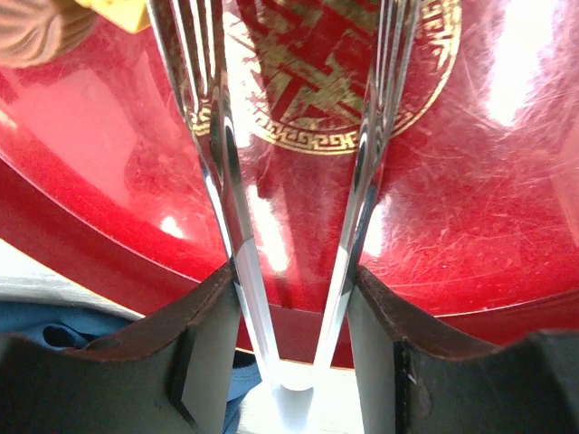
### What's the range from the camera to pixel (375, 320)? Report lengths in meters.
It's 0.088m away.

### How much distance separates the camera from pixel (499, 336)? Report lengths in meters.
Estimated at 0.167m.

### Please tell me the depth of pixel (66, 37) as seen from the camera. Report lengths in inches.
Roughly 4.1in from the viewpoint.

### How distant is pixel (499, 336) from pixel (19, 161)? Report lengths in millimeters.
Just about 216mm.

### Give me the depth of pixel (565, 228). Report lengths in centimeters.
Close to 13.2cm.

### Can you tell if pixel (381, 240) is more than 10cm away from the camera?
Yes.

